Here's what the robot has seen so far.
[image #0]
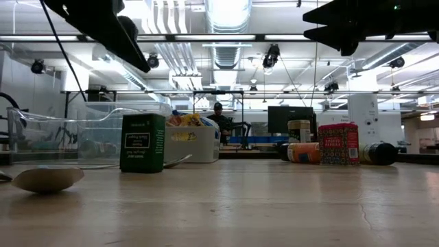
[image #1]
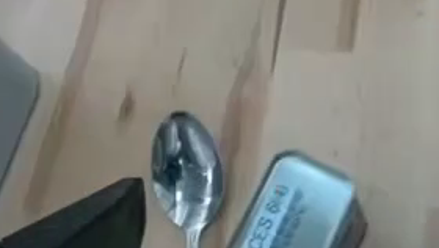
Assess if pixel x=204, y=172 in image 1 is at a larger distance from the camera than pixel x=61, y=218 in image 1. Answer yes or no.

Yes.

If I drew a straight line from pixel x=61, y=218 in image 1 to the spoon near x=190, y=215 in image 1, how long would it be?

17.4 centimetres.

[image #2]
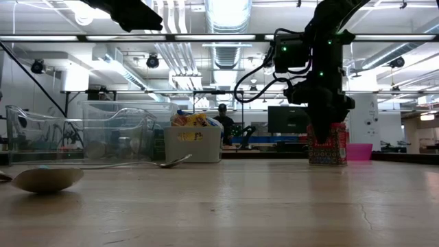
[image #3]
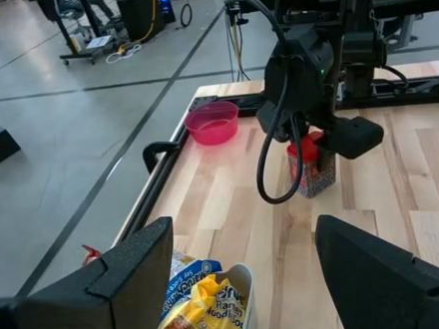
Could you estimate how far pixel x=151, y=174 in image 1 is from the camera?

28.4 centimetres.

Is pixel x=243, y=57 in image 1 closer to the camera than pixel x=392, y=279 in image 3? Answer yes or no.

No.

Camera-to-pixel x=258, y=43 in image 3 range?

318.6 centimetres.

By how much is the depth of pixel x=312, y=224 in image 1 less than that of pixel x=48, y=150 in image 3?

240.5 centimetres.

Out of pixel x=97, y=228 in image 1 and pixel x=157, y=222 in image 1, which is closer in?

Pixel x=97, y=228 in image 1.

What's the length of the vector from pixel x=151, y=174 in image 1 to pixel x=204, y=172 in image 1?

4.0 centimetres.

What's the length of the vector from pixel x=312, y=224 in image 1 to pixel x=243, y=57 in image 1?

14.1 centimetres.

